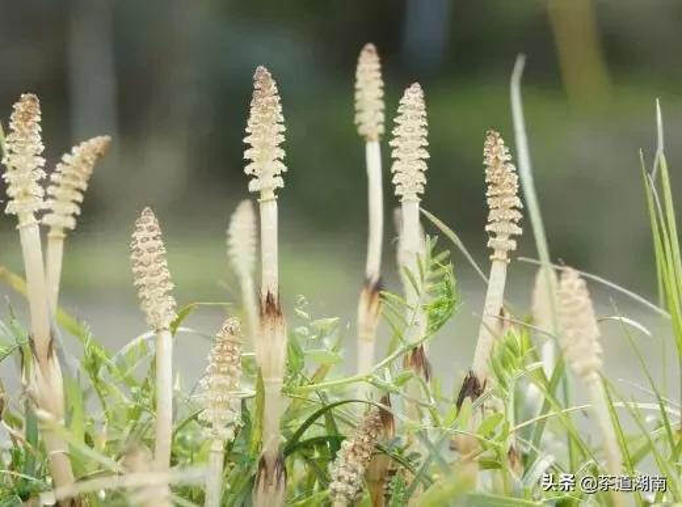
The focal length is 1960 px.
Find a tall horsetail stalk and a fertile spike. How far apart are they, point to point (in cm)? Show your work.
Tall horsetail stalk: pixel (374, 198), depth: about 55.2 cm
Fertile spike: pixel (265, 136), depth: about 46.5 cm
Gap in the image plane: about 3.0 cm
Depth gap = 55.2 - 46.5 = 8.7 cm
Total distance = sqrt(gap in the image plane^2 + depth gap^2) = sqrt(3.0^2 + 8.7^2) = 9.2 cm
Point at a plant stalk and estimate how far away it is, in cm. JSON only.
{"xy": [45, 350], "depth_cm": 46.5}
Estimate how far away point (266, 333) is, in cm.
46.6
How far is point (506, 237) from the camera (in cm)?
46.9
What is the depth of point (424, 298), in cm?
50.3
